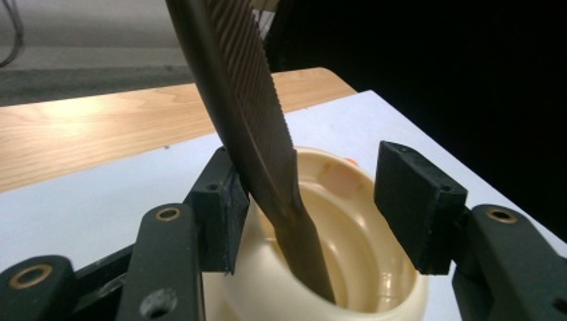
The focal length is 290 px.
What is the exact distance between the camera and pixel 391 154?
9.9 cm

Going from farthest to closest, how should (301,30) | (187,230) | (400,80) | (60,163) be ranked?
(301,30) → (400,80) → (60,163) → (187,230)

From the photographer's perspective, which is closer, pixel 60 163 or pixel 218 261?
pixel 218 261

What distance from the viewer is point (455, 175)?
0.42m

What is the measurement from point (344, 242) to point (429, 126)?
42.54 inches

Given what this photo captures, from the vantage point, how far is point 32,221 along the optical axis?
0.552 ft

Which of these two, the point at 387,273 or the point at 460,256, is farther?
the point at 387,273

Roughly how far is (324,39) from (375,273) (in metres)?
1.32

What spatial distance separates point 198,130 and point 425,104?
1.02 meters

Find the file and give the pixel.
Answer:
[254, 126]

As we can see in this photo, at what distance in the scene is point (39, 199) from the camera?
178mm

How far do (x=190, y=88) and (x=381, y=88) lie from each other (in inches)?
40.00

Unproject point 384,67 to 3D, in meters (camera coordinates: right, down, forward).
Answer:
(0.406, -0.376, 1.167)

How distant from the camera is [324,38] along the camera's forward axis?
1312mm

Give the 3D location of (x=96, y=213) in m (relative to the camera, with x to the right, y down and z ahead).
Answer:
(-0.120, 0.034, 0.186)

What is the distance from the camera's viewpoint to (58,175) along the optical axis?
0.21 metres

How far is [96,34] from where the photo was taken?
1.48 metres

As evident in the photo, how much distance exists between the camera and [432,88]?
1.07 meters
